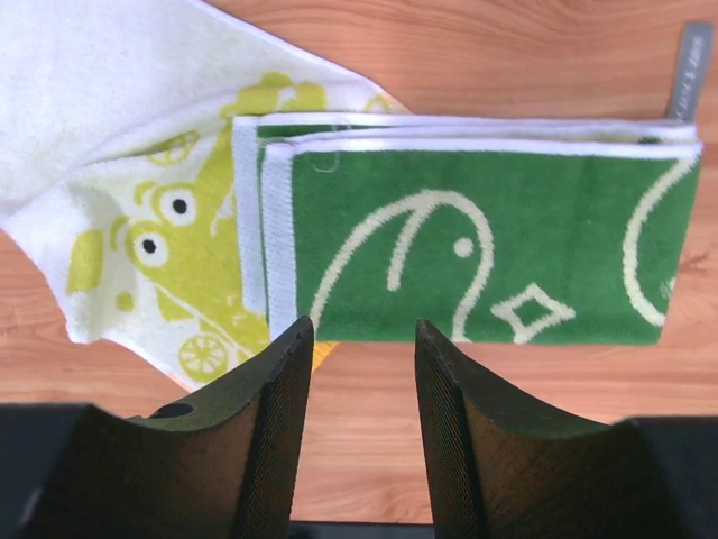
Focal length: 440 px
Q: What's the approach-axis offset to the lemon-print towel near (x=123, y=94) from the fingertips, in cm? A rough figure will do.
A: 16
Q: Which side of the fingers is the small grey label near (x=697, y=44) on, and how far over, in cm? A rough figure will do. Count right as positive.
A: +17
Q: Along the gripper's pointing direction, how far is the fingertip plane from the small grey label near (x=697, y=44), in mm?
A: 154
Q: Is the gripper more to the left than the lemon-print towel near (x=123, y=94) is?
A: No.
